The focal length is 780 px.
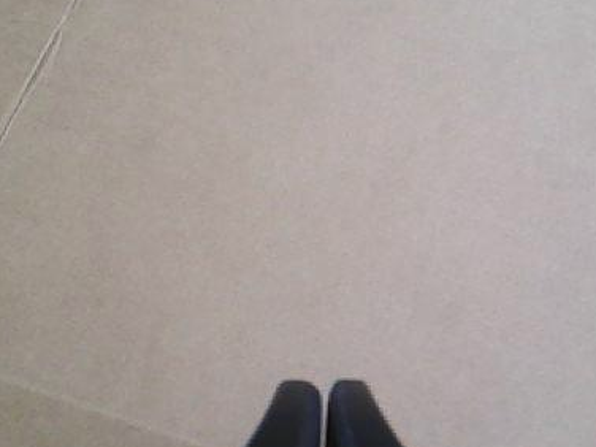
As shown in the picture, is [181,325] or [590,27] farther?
[590,27]

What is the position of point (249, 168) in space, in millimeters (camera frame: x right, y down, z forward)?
(-21, -24, 343)

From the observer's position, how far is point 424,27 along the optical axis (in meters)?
0.374

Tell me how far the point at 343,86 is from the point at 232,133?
56 mm

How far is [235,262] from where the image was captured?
1.068 feet

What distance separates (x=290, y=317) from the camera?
31.6 centimetres

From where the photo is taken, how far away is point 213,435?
0.978ft

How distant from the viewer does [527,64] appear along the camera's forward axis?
366 mm

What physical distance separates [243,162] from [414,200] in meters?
0.077

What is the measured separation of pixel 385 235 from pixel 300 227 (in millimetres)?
37

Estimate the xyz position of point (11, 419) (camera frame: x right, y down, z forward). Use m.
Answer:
(-0.108, 0.074, 0.300)

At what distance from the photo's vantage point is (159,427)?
0.981ft

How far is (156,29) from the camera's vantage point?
1.218 ft

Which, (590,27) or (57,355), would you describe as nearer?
(57,355)

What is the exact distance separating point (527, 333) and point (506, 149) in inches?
3.32

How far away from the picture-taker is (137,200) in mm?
336

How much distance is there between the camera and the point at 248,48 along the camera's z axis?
0.368 meters

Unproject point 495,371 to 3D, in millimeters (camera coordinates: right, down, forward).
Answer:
(78, 59, 309)

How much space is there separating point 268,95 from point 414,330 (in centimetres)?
12.6
